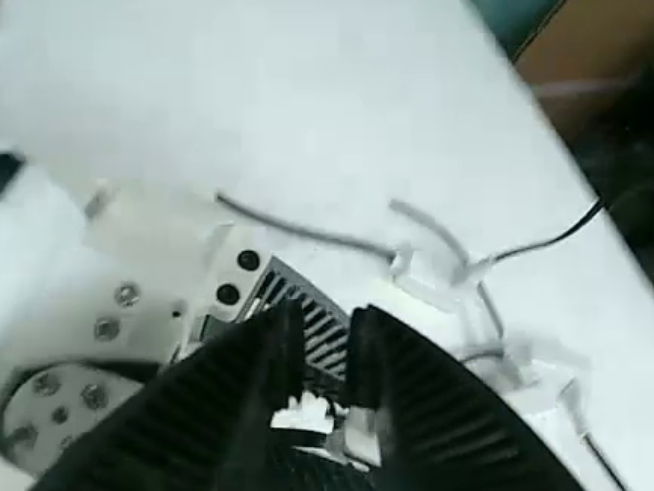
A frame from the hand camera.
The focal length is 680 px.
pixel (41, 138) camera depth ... 0.41 m
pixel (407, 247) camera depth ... 0.47 m
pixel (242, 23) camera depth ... 0.51 m
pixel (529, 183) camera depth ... 0.54 m
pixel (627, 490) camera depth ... 0.44 m
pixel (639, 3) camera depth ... 1.21 m
